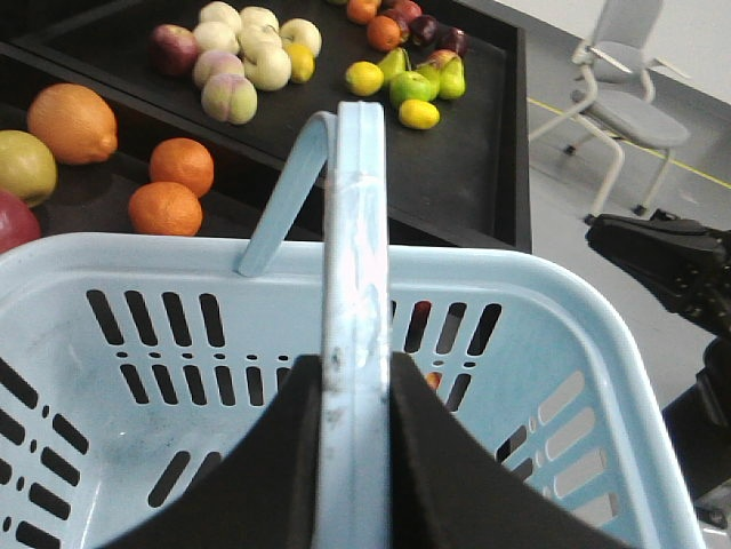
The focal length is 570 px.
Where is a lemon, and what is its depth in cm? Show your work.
Location: (363, 74)
Edge pixels: (345, 78), (383, 78)
Apparent span = 383 - 345 = 38 px
Physical span ≈ 7.1 cm
Depth = focal length · physical span / apparent span = 570 · 7.1 / 38 = 106.5 cm
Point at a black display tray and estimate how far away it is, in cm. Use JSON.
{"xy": [458, 176], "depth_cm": 97.6}
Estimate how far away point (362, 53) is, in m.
1.258
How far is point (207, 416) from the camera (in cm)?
33.4
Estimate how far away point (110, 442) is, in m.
0.320
